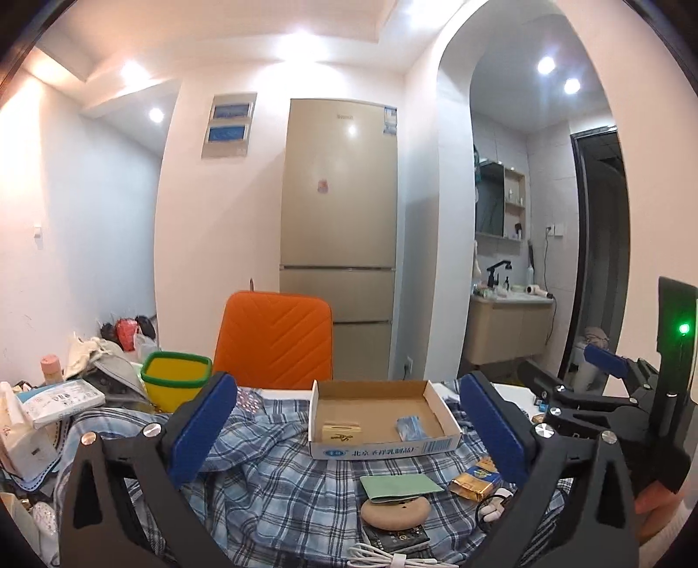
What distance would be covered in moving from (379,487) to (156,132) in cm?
353.4

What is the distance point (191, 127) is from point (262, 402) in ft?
6.068

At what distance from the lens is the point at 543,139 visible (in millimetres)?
1599

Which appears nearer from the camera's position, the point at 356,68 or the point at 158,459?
the point at 158,459

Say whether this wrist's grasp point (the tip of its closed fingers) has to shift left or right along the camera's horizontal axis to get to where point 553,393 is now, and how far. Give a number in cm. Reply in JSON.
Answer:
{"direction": "right", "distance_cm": 13.3}

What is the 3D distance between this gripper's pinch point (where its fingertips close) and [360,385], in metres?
0.426

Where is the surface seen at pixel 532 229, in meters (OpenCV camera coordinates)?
(1.609, -0.577, 1.906)

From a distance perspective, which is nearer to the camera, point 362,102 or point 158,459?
point 158,459

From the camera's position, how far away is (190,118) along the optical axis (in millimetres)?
1325

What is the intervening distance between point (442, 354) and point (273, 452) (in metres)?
1.269

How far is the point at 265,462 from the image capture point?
13.24 inches

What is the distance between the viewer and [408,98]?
1.539m

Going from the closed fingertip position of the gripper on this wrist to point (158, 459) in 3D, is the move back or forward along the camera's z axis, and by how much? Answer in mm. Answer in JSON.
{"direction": "back", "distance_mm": 80}

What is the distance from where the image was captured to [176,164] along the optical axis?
4.503ft

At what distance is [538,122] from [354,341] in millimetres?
2395

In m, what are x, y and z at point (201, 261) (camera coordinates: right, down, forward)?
(-0.947, -0.217, 1.525)

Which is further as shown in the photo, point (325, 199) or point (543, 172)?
point (543, 172)

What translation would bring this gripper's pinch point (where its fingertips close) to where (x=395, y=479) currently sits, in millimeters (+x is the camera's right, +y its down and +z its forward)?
(65, 220, 172)

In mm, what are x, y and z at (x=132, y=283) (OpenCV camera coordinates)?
(-2694, -145, 2536)

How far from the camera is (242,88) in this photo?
4.445 feet

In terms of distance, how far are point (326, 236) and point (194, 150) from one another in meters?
1.201

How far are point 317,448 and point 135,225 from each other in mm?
3553

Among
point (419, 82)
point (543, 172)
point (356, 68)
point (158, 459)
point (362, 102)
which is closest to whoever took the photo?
point (158, 459)

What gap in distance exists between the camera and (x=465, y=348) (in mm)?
1580

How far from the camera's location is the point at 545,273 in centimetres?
178.1

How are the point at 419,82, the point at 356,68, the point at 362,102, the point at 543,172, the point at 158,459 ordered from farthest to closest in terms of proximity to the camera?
1. the point at 543,172
2. the point at 356,68
3. the point at 419,82
4. the point at 362,102
5. the point at 158,459

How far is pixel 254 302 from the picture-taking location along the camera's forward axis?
0.768 m
